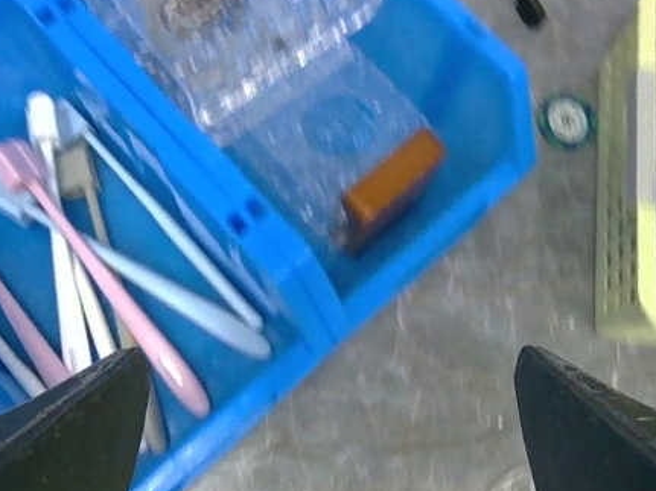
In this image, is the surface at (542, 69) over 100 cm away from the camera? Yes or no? no
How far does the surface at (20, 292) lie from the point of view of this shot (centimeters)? about 37.7 cm
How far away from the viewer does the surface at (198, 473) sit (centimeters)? about 32.6 cm
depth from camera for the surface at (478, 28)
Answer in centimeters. about 32.6 cm
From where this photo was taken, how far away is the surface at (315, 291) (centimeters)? about 30.0 cm
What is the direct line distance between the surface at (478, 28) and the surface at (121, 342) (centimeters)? about 25.0 cm
